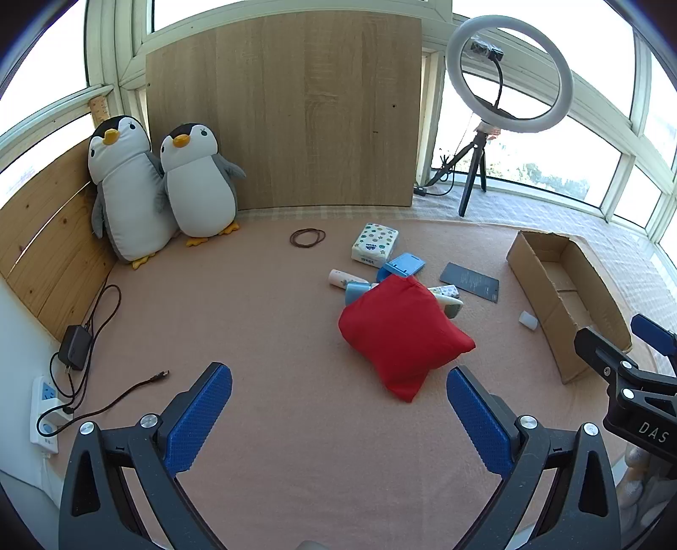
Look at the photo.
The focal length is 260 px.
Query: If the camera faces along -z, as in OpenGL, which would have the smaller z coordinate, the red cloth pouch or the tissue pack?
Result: The tissue pack
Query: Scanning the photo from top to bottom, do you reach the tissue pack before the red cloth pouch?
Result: Yes
